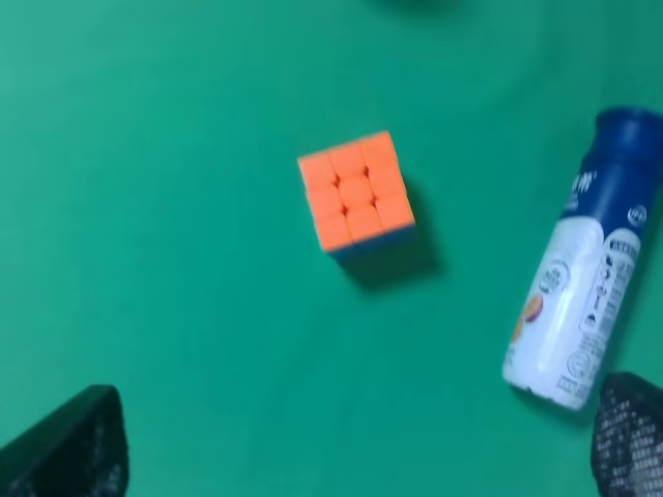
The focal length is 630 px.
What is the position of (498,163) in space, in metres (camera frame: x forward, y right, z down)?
(0.424, 0.110, -0.058)

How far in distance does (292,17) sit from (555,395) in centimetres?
30.4

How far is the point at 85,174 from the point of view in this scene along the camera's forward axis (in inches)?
17.70

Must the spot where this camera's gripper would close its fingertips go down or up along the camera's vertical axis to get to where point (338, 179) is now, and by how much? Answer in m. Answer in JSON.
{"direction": "up", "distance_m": 0.072}

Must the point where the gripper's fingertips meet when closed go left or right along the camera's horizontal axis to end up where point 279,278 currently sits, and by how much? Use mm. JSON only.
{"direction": "left", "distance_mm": 39}

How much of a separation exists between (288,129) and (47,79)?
180mm

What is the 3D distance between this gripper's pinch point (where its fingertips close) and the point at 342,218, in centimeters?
25.5

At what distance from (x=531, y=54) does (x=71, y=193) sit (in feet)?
1.092

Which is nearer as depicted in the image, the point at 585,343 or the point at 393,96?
the point at 585,343

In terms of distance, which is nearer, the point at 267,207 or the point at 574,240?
the point at 574,240

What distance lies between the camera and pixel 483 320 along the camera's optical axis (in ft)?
1.347

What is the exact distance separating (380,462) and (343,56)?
0.274 m

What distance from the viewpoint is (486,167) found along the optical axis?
424mm

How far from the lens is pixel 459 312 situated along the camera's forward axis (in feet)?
1.353

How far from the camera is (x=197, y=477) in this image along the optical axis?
41.7 centimetres

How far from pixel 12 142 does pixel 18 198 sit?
41 millimetres

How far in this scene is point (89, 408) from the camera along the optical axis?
0.104 metres

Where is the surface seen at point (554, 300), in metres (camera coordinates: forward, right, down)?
(0.366, 0.127, 0.029)

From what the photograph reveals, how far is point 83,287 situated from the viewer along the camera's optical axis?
17.32 inches

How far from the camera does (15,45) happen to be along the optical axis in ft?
1.505

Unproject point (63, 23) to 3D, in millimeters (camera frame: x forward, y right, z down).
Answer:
(459, -194, -163)

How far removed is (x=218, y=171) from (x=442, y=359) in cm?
20.0

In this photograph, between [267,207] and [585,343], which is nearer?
[585,343]

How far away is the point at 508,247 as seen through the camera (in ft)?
1.364

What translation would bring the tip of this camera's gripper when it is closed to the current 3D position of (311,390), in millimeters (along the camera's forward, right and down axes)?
(295, -17, 63)
